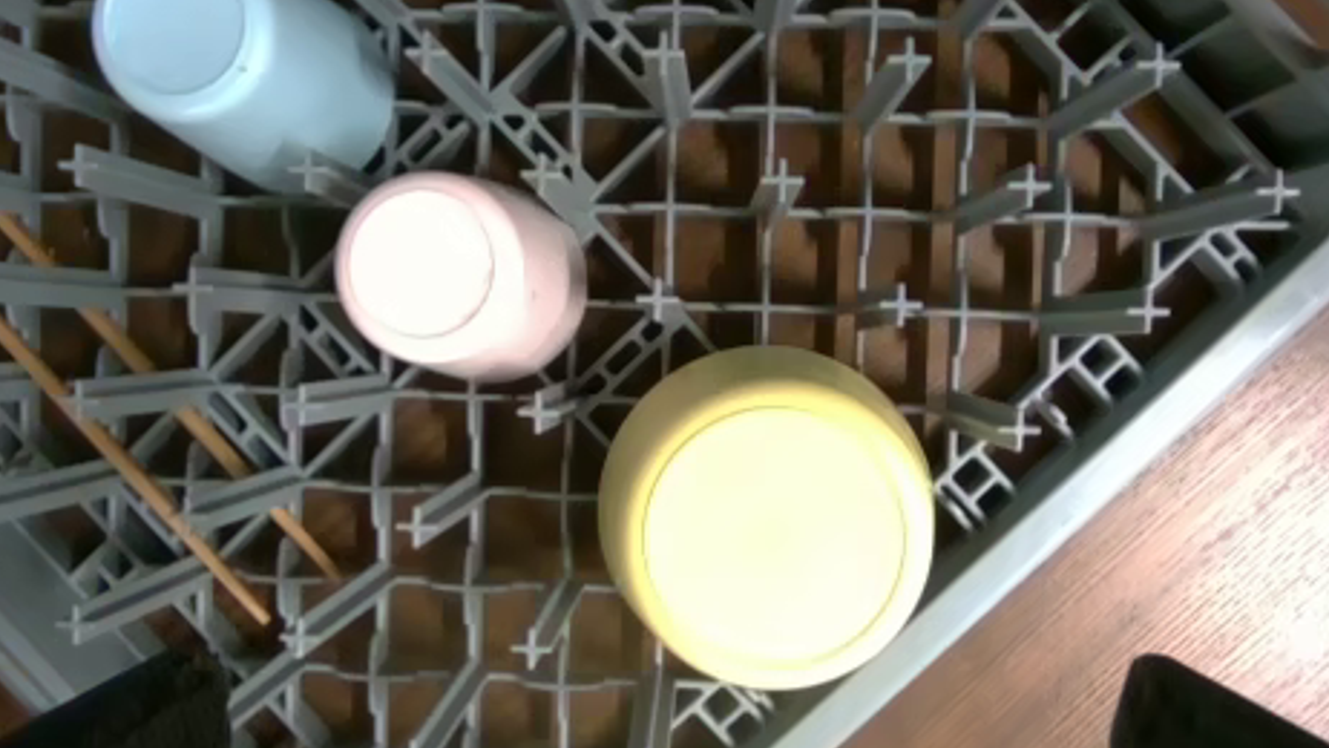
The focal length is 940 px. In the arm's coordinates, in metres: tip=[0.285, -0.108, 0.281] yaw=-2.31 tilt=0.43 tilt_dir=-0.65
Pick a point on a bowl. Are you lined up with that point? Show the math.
Bowl: at (766, 513)
Where the gripper would land: (692, 466)
Error right in the picture ~ 0.023 m
Error up in the picture ~ -0.014 m
Picture right, in the arm's axes = (cos(yaw), sin(yaw)) = (cos(-2.31), sin(-2.31)) = (-0.674, -0.739)
Picture up, in the arm's axes = (-sin(yaw), cos(yaw)) = (0.739, -0.674)
Move = error right * picture right + error up * picture up = 0.023 * (-0.674, -0.739) + (-0.014) * (0.739, -0.674) = (-0.026, -0.008) m
Goal = tip + move = (0.285, -0.108) + (-0.026, -0.008) = (0.259, -0.116) m
Distance to move = sqrt((-0.026)**2 + (-0.008)**2) = 0.027 m
Lined up (within 0.02 m)? 0.027 >= 0.02, so no
